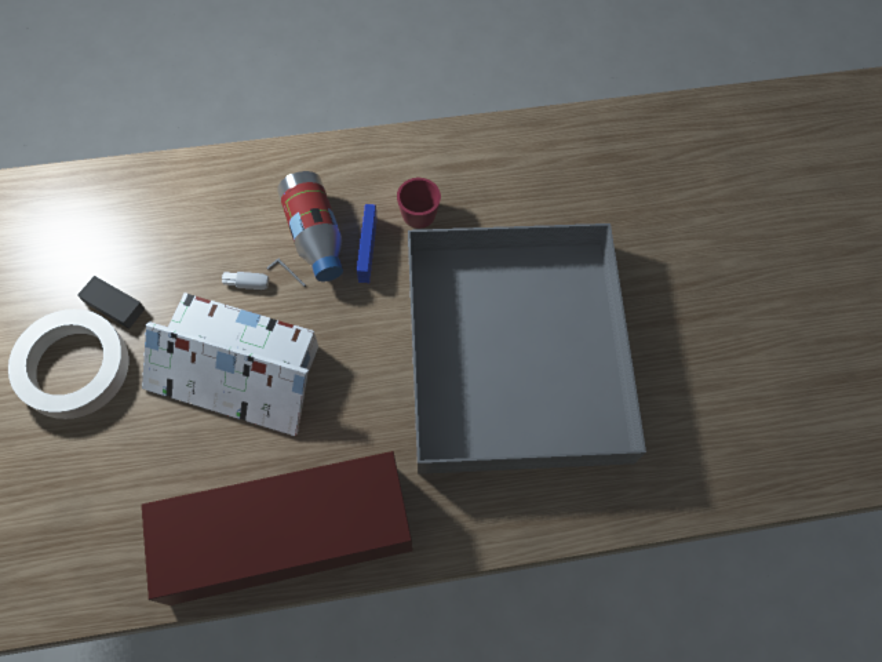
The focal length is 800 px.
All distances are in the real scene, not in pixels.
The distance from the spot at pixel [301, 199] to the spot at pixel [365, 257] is 9.2 cm.
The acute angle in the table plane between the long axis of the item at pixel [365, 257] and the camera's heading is 1°.
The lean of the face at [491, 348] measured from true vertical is 90°.
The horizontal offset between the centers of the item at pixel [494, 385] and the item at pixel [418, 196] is 19.5 cm.
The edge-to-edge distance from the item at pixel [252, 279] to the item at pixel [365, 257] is 9.6 cm.
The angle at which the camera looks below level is 67°.
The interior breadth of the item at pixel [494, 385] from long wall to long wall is 21.1 cm.
